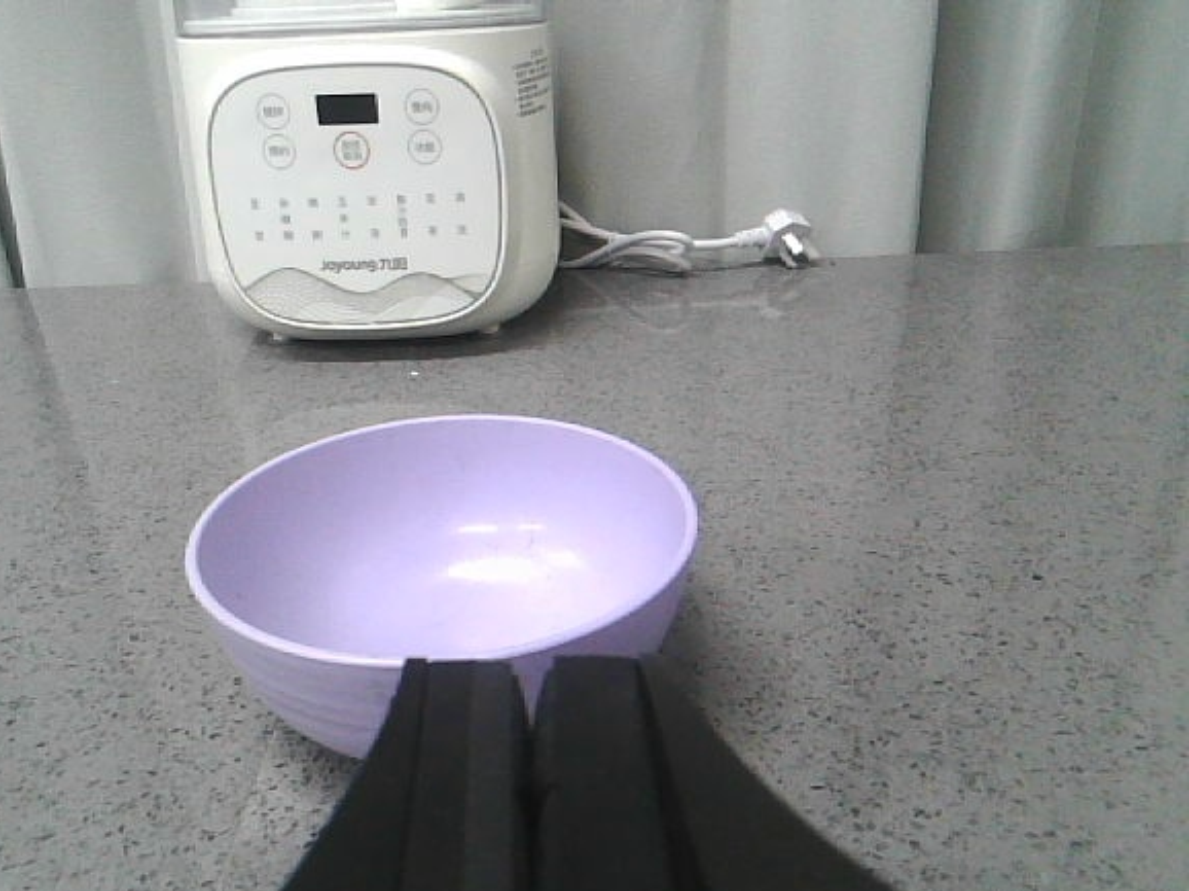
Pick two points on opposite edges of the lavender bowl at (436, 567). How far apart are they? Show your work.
Real size ≈ 12.5 cm
Edge pixels: (218, 635), (688, 490)
Size in pixels = √((688 − 218)² + (635 − 490)²) = 492 px
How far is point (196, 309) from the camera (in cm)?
66.4
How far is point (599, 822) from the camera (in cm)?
8.2
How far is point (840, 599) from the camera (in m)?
0.329
